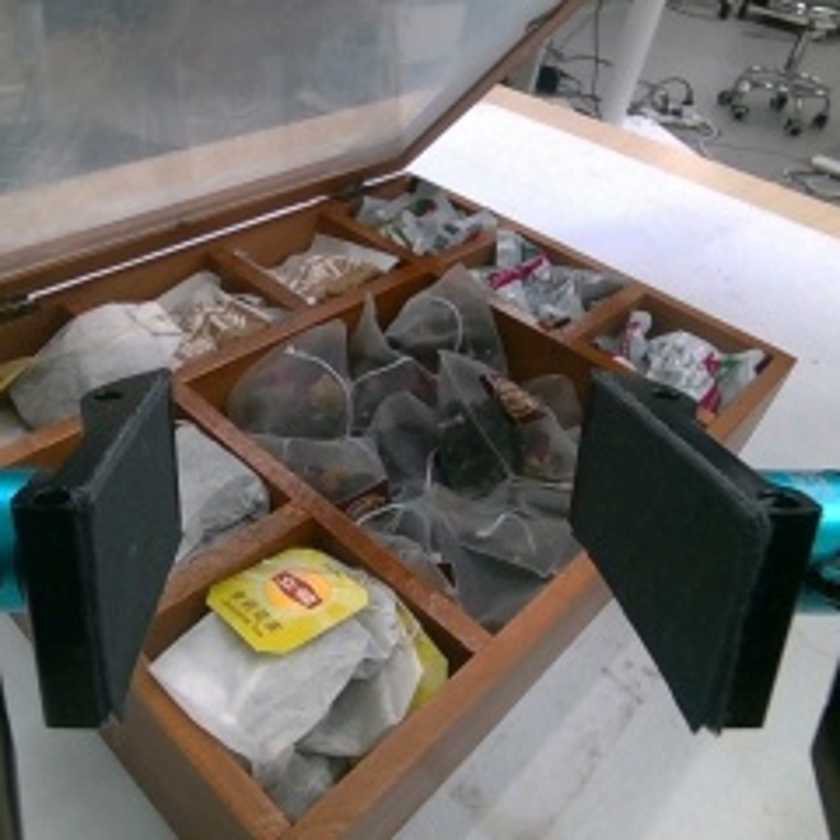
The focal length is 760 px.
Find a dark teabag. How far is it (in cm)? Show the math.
Location: (292, 393)
Edges: (239, 378), (348, 378)
Span in pixels = 348 - 239 = 109 px
Real span ≈ 3.5 cm
Distance = focal length * real span / span in pixels = 760 * 3.5 / 109 = 24.4 cm
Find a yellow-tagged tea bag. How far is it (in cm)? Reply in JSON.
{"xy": [292, 596], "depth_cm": 17.9}
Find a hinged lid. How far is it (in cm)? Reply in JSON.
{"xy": [82, 131], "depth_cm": 19.8}
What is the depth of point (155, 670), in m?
0.160
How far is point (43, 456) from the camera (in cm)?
20.9
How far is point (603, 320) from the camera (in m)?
0.289
